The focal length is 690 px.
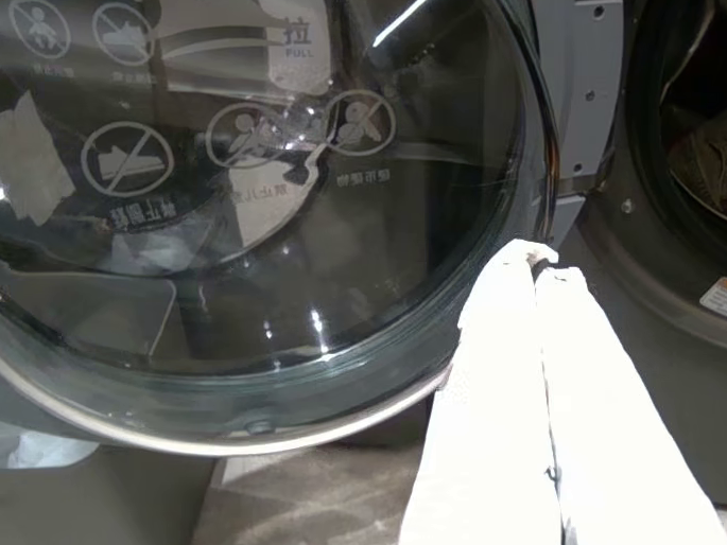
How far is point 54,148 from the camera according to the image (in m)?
0.447

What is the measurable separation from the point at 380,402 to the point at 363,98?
20.5cm

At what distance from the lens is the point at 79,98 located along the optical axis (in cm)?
43.9

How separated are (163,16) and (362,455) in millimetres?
691

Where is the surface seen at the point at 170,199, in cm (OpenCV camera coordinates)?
(-12.5, -4.7, 48.4)

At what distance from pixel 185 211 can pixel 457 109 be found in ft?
0.646

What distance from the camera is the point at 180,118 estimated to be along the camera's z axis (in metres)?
0.459

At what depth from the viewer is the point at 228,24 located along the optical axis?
0.433 meters

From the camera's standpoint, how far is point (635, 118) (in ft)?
1.943

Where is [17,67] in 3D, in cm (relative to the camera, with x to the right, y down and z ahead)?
(-18.7, -11.2, 42.1)

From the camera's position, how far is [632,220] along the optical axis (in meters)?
0.654

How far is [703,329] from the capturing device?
682 mm

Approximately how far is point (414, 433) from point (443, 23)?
634 mm

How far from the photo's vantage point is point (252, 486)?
95.5 centimetres

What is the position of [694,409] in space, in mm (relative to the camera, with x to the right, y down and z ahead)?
(377, 157, 743)

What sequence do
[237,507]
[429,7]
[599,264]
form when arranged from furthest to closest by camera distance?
[237,507]
[599,264]
[429,7]

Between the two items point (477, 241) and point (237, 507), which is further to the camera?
point (237, 507)

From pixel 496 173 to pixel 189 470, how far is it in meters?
0.577

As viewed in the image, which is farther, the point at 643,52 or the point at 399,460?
the point at 399,460

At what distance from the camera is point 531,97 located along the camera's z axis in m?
0.487

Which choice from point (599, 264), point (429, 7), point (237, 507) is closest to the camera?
point (429, 7)

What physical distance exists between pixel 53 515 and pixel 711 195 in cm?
75.4
